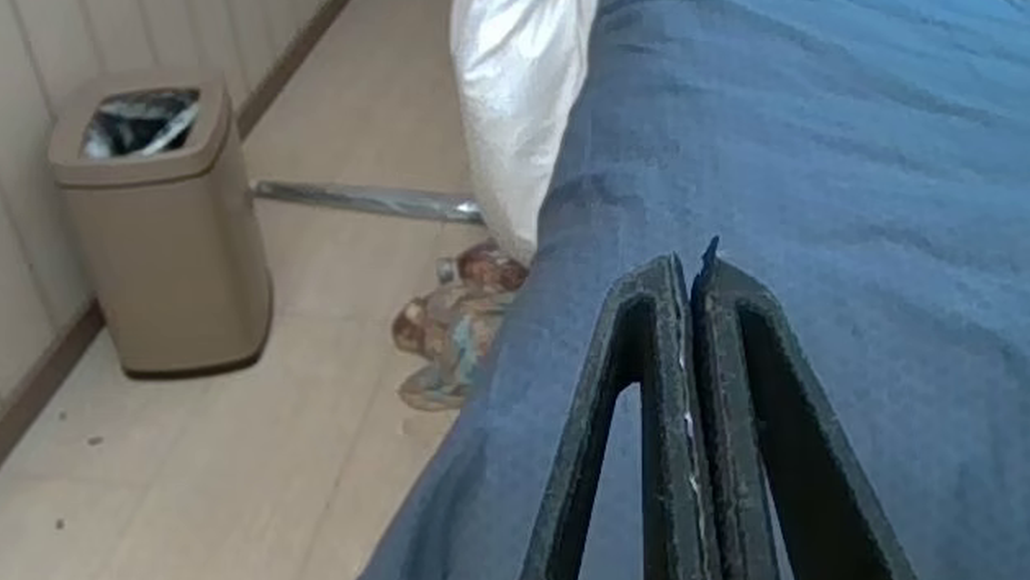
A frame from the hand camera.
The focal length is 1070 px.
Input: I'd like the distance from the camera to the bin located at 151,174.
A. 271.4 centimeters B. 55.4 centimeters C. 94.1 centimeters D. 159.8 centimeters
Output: C
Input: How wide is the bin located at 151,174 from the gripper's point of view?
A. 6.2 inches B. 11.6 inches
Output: A
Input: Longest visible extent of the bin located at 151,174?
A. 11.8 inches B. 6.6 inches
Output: A
